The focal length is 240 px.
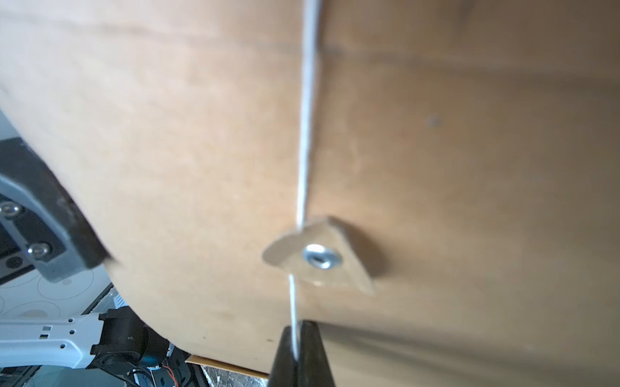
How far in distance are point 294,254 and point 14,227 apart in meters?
0.133

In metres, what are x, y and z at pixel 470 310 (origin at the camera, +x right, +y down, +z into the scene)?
(0.041, 0.028, 0.063)

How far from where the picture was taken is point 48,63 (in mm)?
46

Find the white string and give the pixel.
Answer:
[305,134]

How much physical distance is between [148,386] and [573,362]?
24.01 inches

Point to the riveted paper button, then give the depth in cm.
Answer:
[320, 255], 5.9 cm

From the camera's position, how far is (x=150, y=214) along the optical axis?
6.8 centimetres

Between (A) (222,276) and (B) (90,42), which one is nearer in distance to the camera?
(B) (90,42)

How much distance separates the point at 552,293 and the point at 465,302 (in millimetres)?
16

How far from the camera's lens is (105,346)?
1.178 feet

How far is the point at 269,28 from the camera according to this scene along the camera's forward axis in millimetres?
36

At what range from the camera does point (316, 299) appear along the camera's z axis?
7.7 centimetres

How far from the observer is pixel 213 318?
0.355 feet

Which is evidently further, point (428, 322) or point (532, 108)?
point (428, 322)

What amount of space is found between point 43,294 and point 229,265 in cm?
83.5

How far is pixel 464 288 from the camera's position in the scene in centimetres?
5.7

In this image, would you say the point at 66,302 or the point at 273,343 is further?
the point at 66,302

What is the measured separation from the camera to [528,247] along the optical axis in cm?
4.5

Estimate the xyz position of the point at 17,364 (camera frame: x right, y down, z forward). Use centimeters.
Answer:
(-39.4, 21.5, 30.3)
